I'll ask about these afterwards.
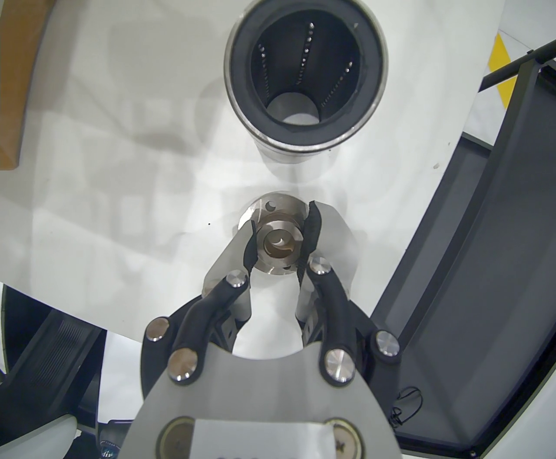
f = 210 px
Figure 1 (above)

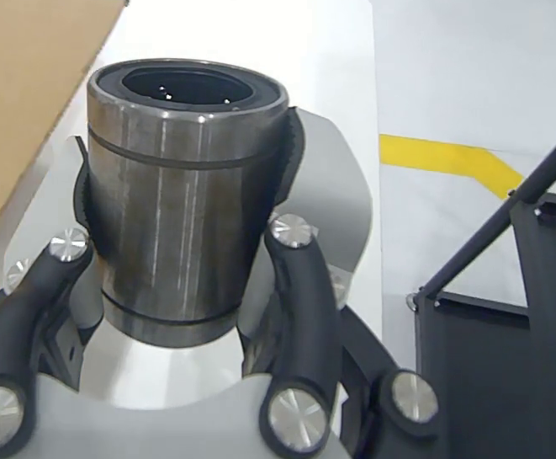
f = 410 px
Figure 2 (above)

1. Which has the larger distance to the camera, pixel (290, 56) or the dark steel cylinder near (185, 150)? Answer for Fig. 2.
Pixel (290, 56).
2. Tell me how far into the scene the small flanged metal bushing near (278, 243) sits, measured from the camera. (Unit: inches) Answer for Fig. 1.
4.7 inches.
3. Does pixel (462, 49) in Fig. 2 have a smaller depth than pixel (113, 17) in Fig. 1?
Nope.
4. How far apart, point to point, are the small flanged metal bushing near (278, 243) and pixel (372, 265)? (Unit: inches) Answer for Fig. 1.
3.0 inches.
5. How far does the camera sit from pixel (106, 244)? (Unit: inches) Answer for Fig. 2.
3.7 inches.
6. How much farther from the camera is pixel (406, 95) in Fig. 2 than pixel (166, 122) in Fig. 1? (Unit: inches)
43.1 inches.
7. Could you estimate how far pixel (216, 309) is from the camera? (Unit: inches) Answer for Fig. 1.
3.0 inches.
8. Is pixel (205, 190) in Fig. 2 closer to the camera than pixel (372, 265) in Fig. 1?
Yep.
